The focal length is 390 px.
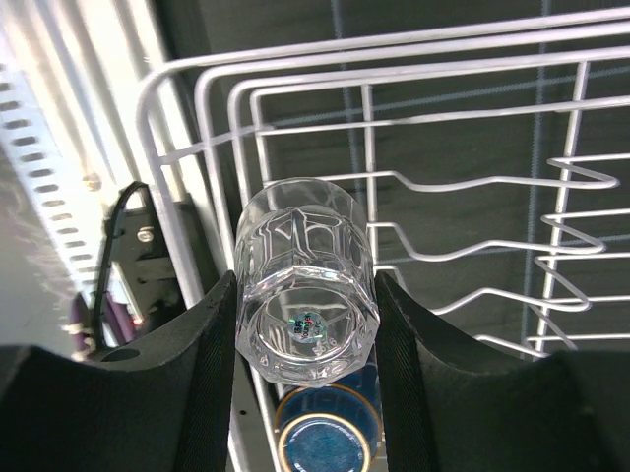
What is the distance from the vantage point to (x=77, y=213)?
0.273 meters

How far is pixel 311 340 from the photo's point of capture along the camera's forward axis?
132 millimetres

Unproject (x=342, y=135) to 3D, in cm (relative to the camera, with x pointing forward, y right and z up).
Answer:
(23.5, 1.6, 6.3)

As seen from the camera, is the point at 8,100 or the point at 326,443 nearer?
the point at 326,443

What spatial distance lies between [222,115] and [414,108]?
0.117 metres

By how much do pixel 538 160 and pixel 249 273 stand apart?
0.195 metres

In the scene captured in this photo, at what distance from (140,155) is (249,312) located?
175mm

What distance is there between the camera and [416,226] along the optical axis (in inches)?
10.10

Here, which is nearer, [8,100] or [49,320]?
[8,100]

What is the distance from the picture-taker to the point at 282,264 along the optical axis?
5.10 inches

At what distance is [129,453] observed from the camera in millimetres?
60

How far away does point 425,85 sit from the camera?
0.221 metres

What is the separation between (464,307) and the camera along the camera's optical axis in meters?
0.279

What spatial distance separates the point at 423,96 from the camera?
0.223 m

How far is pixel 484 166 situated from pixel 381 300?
0.151 meters

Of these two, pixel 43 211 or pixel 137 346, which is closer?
pixel 137 346

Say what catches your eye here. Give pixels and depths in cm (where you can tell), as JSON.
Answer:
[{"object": "smaller blue mug", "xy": [325, 443], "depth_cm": 20.7}, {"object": "small clear glass", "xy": [307, 296]}]

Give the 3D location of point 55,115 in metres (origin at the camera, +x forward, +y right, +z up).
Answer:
(0.245, -0.167, 0.079)
